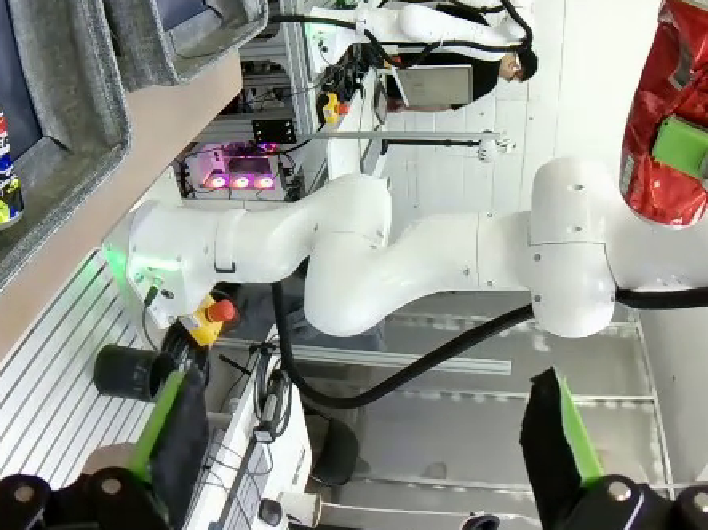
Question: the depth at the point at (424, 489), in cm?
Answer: roughly 322.8 centimetres

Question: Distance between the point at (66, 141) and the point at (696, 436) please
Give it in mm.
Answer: roughly 3463 millimetres

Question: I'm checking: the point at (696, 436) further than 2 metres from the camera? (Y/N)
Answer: Y

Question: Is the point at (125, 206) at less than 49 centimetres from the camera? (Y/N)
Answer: N

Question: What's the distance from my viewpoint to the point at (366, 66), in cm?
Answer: roughly 235.4 centimetres

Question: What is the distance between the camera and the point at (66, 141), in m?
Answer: roughly 0.482 metres

